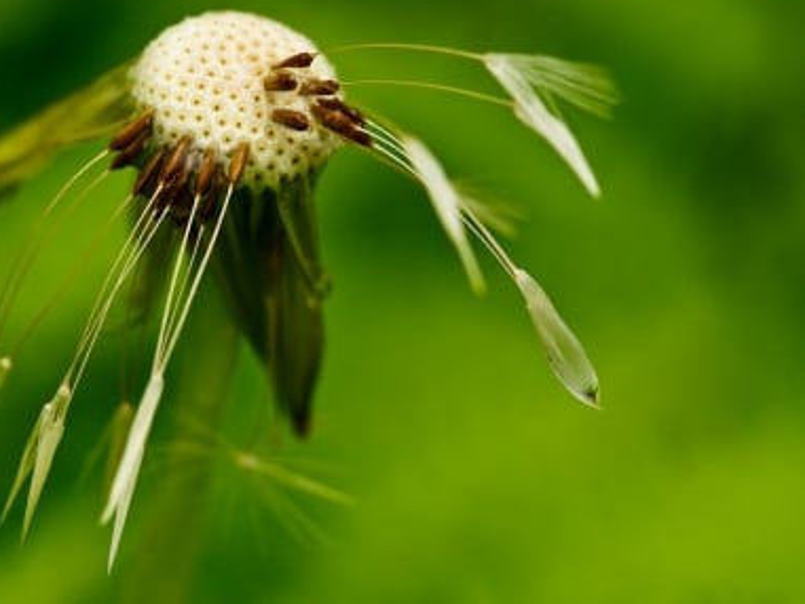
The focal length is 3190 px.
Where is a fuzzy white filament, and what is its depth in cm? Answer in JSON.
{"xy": [541, 93], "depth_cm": 20.5}
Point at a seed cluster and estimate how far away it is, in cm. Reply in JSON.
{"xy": [239, 93], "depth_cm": 19.7}
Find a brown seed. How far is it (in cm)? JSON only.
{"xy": [341, 125], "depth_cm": 19.6}
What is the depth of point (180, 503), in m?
0.213
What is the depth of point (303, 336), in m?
0.205
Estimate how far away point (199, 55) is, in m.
0.200
